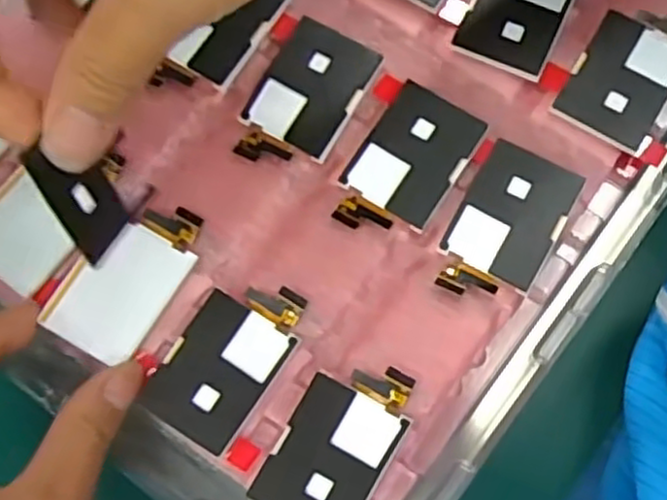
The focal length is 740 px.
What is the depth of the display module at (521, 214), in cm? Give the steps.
Edge pixels: (540, 156), (481, 270)
Real size ≈ 4.5 cm
Size in pixels = √((540 − 481)² + (270 − 156)²) = 128 px
Distance = focal length × real size / size in pixels = 740 × 4.5 / 128 = 26.0 cm
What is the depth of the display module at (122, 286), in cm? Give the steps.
Edge pixels: (183, 209), (84, 352)
Real size ≈ 5.9 cm
Size in pixels = √((183 − 84)² + (352 − 209)²) = 174 px
Distance = focal length × real size / size in pixels = 740 × 5.9 / 174 = 25.1 cm
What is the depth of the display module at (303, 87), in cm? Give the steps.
Edge pixels: (341, 34), (278, 139)
Real size ≈ 4.4 cm
Size in pixels = √((341 − 278)² + (139 − 34)²) = 122 px
Distance = focal length × real size / size in pixels = 740 × 4.4 / 122 = 26.7 cm
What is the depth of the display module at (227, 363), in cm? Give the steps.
Edge pixels: (257, 311), (176, 430)
Real size ≈ 4.8 cm
Size in pixels = √((257 − 176)² + (430 − 311)²) = 144 px
Distance = focal length × real size / size in pixels = 740 × 4.8 / 144 = 24.7 cm
